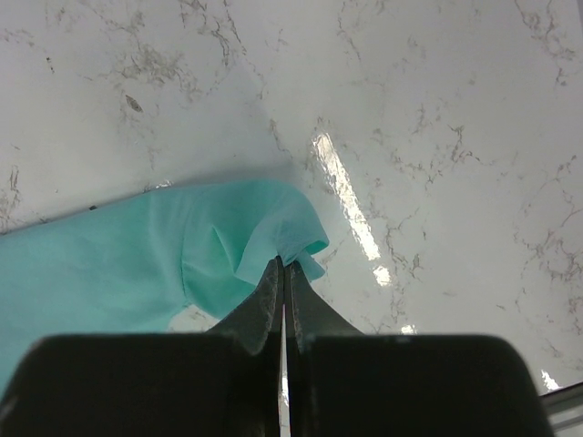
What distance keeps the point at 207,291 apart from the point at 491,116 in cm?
22.9

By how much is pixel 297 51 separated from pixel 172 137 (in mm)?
99

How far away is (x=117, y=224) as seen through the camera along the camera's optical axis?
0.812ft

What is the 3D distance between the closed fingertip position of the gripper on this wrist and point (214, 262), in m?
0.112

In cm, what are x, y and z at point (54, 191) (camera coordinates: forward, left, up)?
(24.8, 16.6, 1.9)

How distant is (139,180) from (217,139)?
6.2 cm

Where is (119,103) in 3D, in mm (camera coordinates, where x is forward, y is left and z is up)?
(231, 111, 76)

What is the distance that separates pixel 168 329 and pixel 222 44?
0.209m

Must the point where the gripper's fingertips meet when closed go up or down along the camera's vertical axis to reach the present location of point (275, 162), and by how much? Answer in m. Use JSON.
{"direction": "up", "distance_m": 0.060}

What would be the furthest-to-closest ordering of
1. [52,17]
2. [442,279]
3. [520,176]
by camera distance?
[442,279] → [520,176] → [52,17]

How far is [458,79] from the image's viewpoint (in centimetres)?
22.9

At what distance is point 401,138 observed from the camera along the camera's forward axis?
0.240m

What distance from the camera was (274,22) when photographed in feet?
0.713

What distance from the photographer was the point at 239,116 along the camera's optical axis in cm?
23.4

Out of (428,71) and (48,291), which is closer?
(428,71)

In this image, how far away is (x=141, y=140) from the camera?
0.238 metres

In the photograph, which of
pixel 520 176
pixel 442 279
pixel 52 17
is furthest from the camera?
pixel 442 279

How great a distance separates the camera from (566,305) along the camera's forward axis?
0.282 metres

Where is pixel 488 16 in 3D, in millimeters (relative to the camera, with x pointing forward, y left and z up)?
(218, -123, 125)

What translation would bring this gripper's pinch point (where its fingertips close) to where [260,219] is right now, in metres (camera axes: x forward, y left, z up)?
(0.088, 0.018, 0.020)

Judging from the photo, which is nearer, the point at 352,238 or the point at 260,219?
the point at 260,219

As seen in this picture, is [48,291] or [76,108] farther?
[48,291]

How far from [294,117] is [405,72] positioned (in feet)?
0.251

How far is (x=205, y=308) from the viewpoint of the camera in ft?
0.843

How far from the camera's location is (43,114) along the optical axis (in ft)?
0.761

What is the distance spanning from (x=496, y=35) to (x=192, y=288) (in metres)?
0.260

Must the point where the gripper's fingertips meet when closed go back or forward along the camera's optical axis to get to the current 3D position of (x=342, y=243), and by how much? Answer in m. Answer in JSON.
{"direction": "forward", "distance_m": 0.114}
